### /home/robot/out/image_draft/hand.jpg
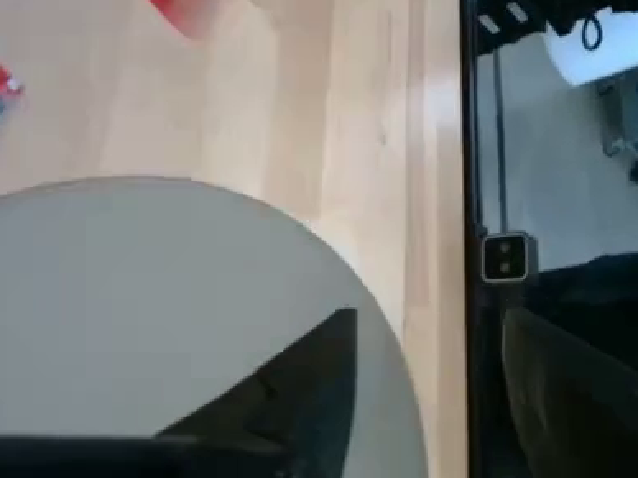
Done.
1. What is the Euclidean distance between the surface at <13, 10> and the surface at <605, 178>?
Measured point to point, the surface at <13, 10> and the surface at <605, 178> are 372.0 cm apart.
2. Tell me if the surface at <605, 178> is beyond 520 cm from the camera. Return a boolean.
False
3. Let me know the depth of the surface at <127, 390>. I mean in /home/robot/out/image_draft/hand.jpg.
From the lens, the surface at <127, 390> is about 25.1 cm away.
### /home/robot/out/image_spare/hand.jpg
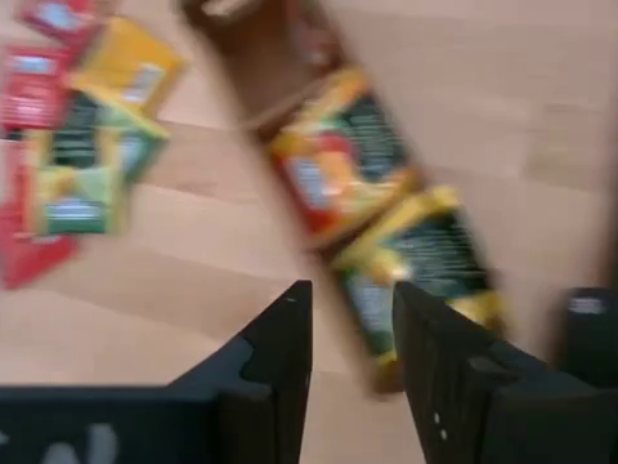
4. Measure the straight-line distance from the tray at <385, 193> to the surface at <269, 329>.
As the crow flies, the tray at <385, 193> to the surface at <269, 329> is 14.9 cm.
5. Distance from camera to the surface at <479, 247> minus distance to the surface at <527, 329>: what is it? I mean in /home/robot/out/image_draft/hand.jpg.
Along the viewing axis, the surface at <479, 247> lies beyond the surface at <527, 329> by 39.0 cm.
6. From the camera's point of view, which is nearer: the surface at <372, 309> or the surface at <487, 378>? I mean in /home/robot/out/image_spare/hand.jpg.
Of the surface at <372, 309> and the surface at <487, 378>, the camera is closer to the surface at <487, 378>.
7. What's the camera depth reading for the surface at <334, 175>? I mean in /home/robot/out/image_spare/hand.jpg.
The surface at <334, 175> has a depth from the camera of 22.6 cm.
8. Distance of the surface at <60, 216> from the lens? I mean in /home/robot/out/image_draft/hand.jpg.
The estimated depth of the surface at <60, 216> from the camera is 24.5 cm.
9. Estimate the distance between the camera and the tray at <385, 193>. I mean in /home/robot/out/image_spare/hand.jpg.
The camera is separated from the tray at <385, 193> by 21.2 cm.
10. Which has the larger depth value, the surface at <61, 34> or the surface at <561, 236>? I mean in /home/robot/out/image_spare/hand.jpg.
Looking at the surface at <61, 34> and the surface at <561, 236>, the one further back is the surface at <61, 34>.
